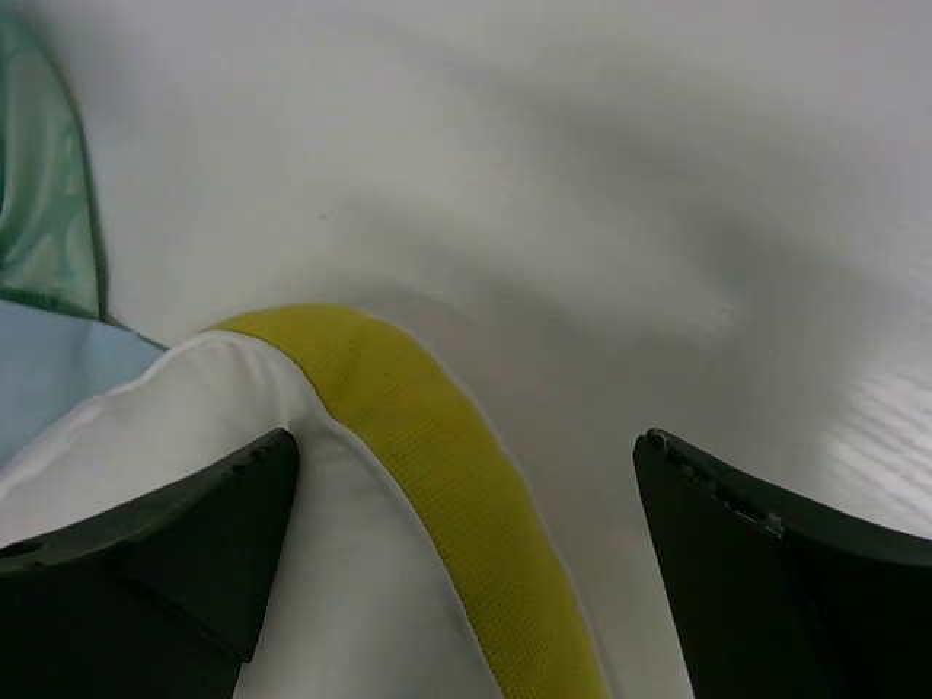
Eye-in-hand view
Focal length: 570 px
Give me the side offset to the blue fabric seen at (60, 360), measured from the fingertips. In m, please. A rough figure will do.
Left 0.19 m
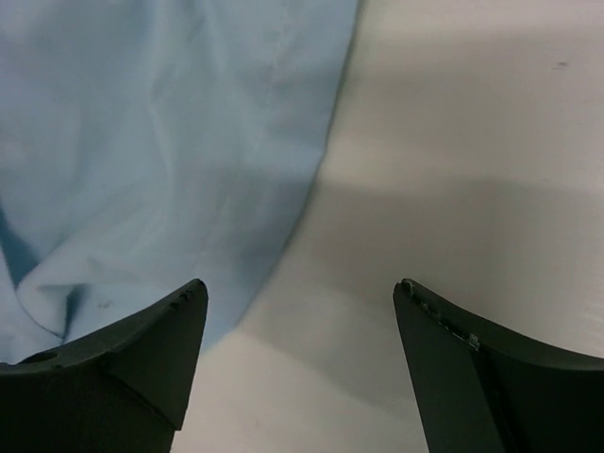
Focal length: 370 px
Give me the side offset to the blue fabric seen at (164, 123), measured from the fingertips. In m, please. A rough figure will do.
Left 0.07 m
